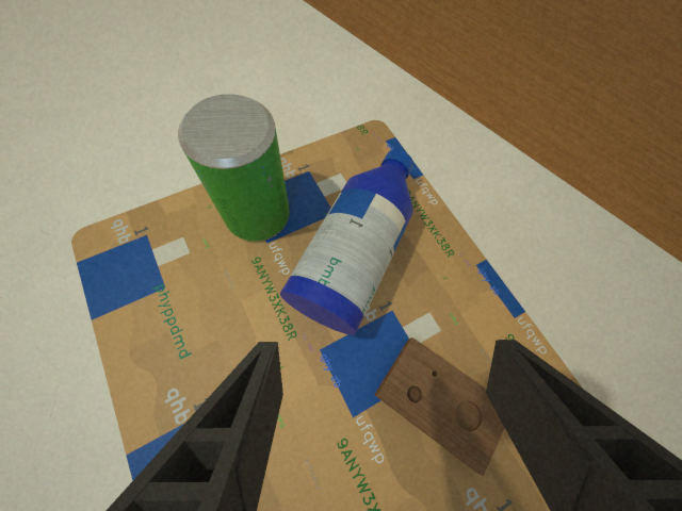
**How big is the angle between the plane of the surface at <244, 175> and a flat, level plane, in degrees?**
Around 90 degrees

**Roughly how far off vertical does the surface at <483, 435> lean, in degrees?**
Around 90 degrees

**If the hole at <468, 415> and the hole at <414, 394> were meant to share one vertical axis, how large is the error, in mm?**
Around 45 mm

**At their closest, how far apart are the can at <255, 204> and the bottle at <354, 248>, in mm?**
Around 40 mm

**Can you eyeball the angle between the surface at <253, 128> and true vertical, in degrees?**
Around 90 degrees

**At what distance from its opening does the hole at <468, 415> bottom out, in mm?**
Around 5 mm

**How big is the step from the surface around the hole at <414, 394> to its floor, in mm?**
Around 9 mm

